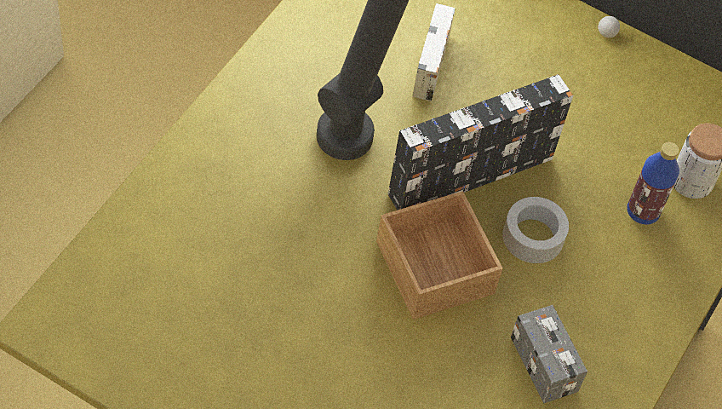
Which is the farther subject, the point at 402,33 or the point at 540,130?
the point at 402,33

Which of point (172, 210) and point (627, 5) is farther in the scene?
point (627, 5)

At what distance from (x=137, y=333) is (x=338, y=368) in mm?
346

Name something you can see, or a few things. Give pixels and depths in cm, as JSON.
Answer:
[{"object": "jar", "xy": [700, 161], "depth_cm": 279.5}, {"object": "bin", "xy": [438, 255], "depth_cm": 277.1}]

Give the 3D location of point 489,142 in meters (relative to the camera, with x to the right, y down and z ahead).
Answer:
(0.228, -0.109, 2.746)

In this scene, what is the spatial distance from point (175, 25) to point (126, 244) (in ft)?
5.00

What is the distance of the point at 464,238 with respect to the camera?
279.0 centimetres

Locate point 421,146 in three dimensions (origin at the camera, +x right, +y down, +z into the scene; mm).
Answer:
(103, -98, 2657)

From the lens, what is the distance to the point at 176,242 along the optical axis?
2742 millimetres

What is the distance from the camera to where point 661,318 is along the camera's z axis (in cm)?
274.3

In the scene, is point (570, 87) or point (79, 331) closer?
point (79, 331)

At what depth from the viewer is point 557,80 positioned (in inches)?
108.83

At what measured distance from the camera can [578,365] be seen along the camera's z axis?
2588 millimetres

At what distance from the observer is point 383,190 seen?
2.84 meters

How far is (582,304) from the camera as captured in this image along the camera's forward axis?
9.005ft

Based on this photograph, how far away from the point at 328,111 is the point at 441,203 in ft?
0.87

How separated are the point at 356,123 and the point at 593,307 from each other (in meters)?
0.54

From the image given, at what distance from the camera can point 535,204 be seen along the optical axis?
2796mm
